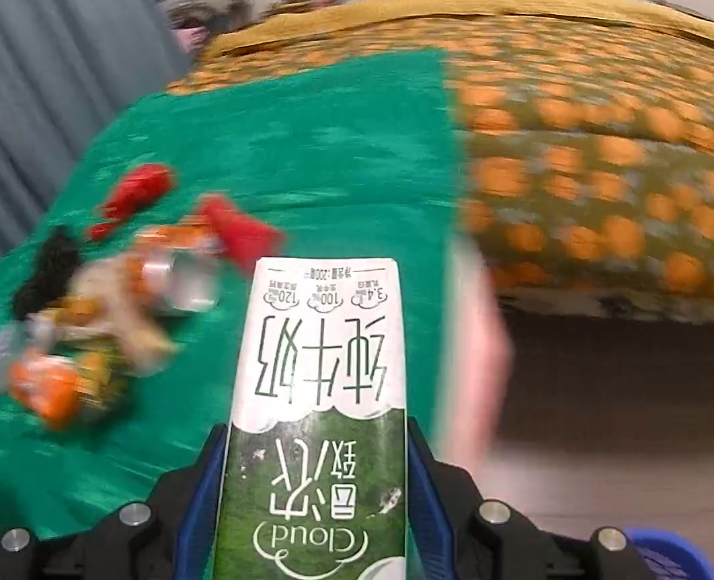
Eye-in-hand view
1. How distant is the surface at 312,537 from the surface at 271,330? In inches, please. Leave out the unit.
2.5
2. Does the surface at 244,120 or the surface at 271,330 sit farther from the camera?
surface at 244,120
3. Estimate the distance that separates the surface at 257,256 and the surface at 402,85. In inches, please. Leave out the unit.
13.7
